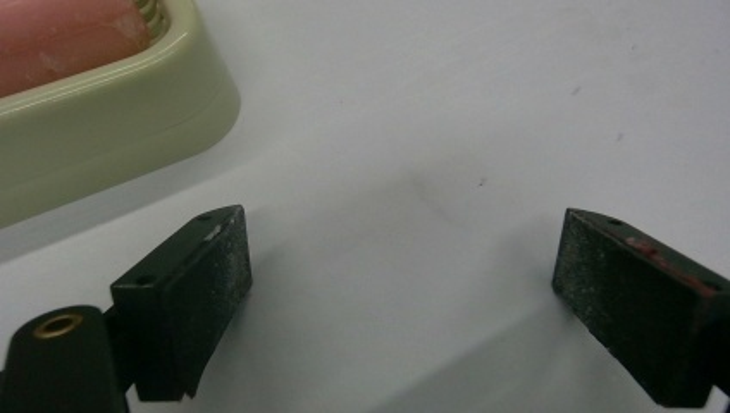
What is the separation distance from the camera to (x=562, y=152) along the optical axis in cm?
12.0

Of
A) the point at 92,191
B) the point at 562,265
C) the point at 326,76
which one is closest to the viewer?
the point at 562,265

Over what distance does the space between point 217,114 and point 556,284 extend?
4.30 inches

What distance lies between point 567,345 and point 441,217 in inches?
1.78

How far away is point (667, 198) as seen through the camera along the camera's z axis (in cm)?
11.2

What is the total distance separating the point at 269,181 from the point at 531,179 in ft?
0.264

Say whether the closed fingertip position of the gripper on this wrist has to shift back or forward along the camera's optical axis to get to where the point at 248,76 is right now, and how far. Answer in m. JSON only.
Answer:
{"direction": "forward", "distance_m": 0.020}

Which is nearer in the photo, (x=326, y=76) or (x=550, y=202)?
(x=550, y=202)

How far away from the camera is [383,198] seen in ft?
0.366

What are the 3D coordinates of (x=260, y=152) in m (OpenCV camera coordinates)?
(-0.033, -0.017, 0.119)

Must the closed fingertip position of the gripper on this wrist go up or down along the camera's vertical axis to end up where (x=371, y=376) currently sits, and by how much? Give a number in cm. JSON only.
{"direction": "down", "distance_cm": 3.3}

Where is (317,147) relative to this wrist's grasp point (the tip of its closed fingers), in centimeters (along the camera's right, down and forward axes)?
(-2.5, -2.7, 0.6)

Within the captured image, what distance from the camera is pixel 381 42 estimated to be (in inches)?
5.61

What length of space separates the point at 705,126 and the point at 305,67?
0.139m

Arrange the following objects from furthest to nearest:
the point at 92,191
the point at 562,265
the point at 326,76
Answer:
the point at 326,76, the point at 92,191, the point at 562,265

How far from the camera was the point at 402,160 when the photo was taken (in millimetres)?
118

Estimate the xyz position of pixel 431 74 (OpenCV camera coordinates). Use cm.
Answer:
(2.4, -4.8, 13.5)

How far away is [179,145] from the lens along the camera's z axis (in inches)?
4.43

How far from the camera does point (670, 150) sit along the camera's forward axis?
12.1 cm

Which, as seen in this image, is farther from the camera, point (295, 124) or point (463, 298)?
point (295, 124)

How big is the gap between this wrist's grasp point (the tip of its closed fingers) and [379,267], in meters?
0.016

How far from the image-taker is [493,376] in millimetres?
90

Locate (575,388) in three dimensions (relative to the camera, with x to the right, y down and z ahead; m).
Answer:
(0.050, 0.043, 0.089)

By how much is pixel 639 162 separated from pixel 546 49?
0.055m

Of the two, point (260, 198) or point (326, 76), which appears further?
point (326, 76)

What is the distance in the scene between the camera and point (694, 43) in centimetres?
14.4
